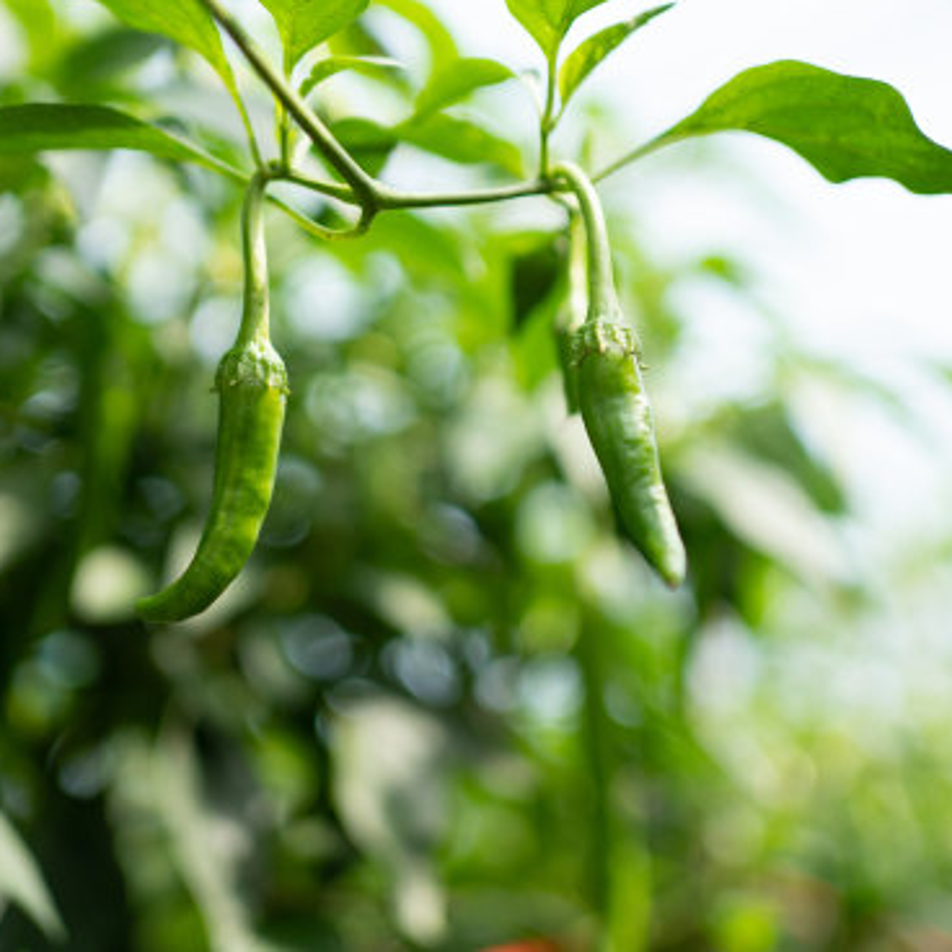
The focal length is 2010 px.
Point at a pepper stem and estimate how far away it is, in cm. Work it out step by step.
Location: (254, 265)
Endpoints: (252, 340), (254, 172)
Apparent span = √((254 - 252)² + (340 - 172)²) = 168 px
Physical span ≈ 3.1 cm
Depth = focal length · physical span / apparent span = 2010 · 3.1 / 168 = 37.1 cm
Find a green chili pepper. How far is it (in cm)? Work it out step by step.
Location: (236, 438)
Endpoints: (200, 609), (262, 179)
Apparent span = √((262 - 200)² + (609 - 179)²) = 434 px
Physical span ≈ 8.0 cm
Depth = focal length · physical span / apparent span = 2010 · 8.0 / 434 = 37.1 cm
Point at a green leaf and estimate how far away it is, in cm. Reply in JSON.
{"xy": [844, 135], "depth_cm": 39.5}
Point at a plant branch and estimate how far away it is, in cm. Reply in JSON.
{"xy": [280, 89], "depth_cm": 36.9}
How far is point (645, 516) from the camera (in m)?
0.356
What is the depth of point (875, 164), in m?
0.395
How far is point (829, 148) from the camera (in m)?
0.399
